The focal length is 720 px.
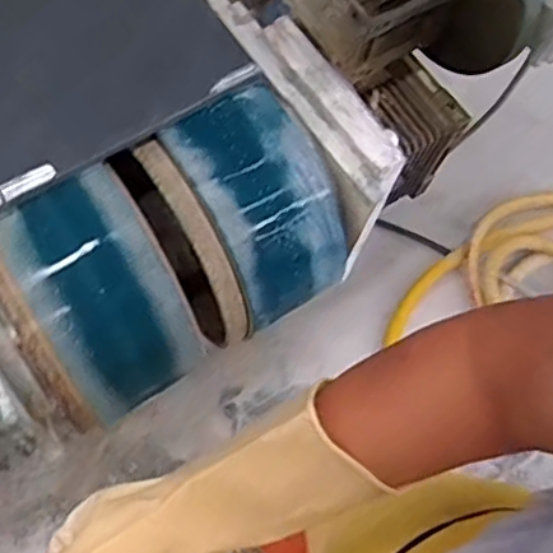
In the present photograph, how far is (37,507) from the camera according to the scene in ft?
4.002

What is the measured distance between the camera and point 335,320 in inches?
54.53

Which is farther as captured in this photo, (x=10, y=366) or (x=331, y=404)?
(x=10, y=366)

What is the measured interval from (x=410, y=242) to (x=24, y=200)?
0.977 m

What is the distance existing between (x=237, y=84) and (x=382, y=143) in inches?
5.84

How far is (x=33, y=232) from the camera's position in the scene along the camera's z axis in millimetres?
596

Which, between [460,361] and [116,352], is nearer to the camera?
[460,361]

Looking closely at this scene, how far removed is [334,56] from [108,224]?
27.4cm

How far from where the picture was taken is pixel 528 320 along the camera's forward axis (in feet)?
1.219

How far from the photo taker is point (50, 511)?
4.022ft

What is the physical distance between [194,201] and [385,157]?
187 millimetres

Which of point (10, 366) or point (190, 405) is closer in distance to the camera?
point (10, 366)

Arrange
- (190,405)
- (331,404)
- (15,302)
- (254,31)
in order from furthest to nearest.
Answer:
(190,405), (254,31), (15,302), (331,404)

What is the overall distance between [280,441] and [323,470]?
0.098ft

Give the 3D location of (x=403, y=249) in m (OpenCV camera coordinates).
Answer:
(0.249, -0.058, 1.443)

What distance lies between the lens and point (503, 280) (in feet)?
4.607

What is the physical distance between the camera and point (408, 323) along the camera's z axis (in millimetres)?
1412

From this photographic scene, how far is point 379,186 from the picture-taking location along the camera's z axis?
0.684 metres

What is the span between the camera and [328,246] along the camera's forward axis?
27.20 inches

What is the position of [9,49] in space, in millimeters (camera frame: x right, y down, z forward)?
(-252, -215, 648)

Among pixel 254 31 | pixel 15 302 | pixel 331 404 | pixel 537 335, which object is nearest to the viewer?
pixel 537 335

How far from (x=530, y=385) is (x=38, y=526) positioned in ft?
3.449

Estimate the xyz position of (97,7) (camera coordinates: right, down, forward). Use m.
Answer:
(-0.175, -0.264, 0.675)
